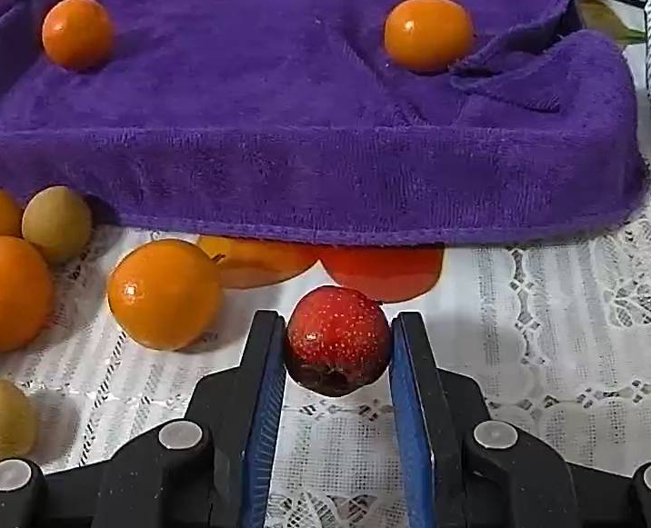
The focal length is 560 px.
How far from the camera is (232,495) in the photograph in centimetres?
7.2

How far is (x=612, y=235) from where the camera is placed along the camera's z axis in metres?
0.158

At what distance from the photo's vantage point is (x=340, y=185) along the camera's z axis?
0.161 meters

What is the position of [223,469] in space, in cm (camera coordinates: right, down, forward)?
(-1.4, 3.0, 7.6)

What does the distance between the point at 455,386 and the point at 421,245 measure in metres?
0.080

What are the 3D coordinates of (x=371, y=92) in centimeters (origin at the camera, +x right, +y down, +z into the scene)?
(1.8, -6.6, 20.9)

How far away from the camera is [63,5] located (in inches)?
10.03

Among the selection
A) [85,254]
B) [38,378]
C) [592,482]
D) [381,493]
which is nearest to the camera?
[592,482]

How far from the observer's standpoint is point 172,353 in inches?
6.42

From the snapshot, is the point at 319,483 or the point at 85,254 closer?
the point at 319,483

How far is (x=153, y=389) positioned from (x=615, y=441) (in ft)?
0.412

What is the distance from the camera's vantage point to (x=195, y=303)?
0.496 feet

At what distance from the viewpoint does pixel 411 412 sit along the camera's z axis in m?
0.088

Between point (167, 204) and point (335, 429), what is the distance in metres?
0.095

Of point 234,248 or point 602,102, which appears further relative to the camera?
point 234,248

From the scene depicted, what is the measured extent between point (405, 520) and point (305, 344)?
5.1 centimetres

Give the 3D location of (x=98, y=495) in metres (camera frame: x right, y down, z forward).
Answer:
(-0.032, 0.035, 0.072)

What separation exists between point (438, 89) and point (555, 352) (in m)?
0.117

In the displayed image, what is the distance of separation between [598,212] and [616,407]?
0.192 ft

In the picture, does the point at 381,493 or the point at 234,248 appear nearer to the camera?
the point at 381,493

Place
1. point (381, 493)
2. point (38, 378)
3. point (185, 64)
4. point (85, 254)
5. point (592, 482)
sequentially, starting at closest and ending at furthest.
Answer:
point (592, 482)
point (381, 493)
point (38, 378)
point (85, 254)
point (185, 64)

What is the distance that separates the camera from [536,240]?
16.3 cm

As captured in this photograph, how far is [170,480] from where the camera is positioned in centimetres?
7.2
